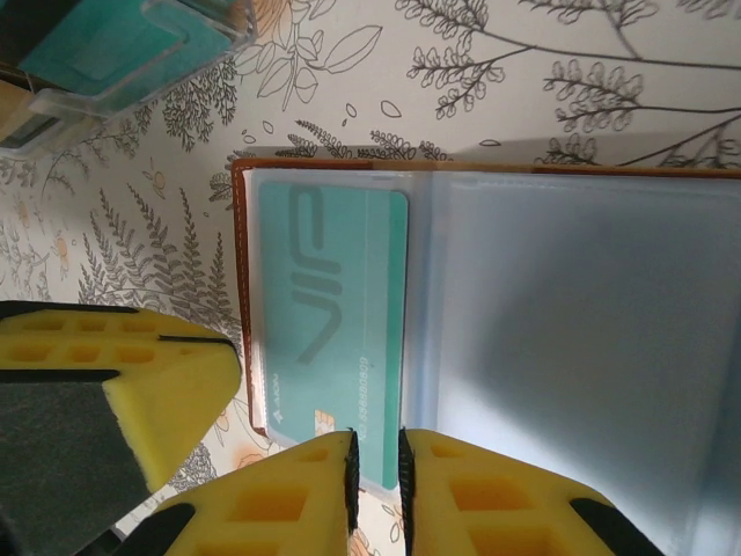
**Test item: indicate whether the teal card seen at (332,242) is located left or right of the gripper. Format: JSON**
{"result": "left"}

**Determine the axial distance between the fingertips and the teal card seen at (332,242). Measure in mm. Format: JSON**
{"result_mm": 50}

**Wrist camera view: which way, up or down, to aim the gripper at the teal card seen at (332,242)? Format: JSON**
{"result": "up"}

